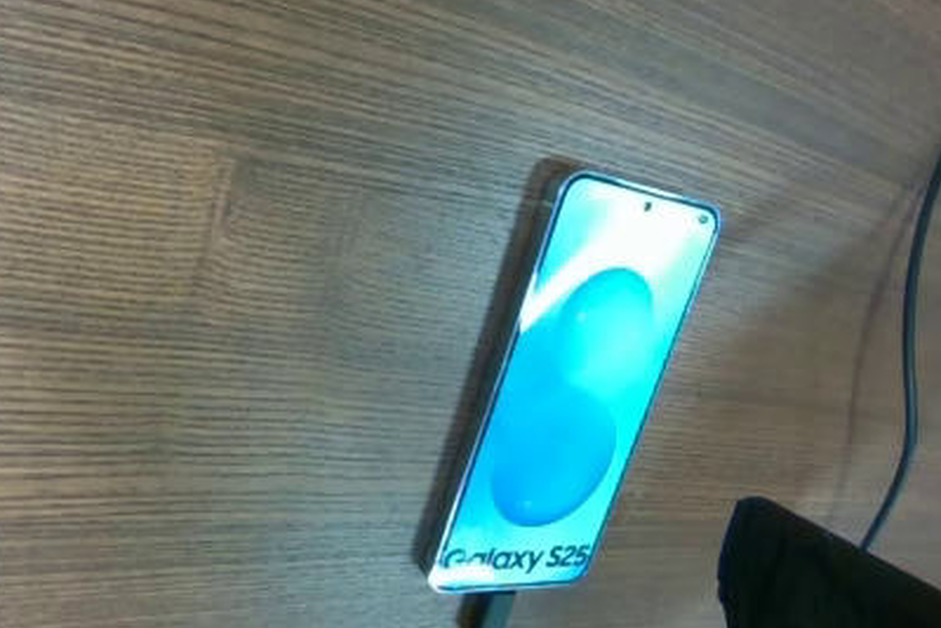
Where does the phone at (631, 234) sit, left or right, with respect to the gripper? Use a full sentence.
To reach the phone, the hand has to go right.
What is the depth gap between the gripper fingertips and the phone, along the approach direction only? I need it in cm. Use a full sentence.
The axial distance from the jaws to the phone is 14.5 centimetres.
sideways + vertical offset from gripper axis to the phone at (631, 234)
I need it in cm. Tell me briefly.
It's 8.3 centimetres to the right and 2.1 centimetres down.
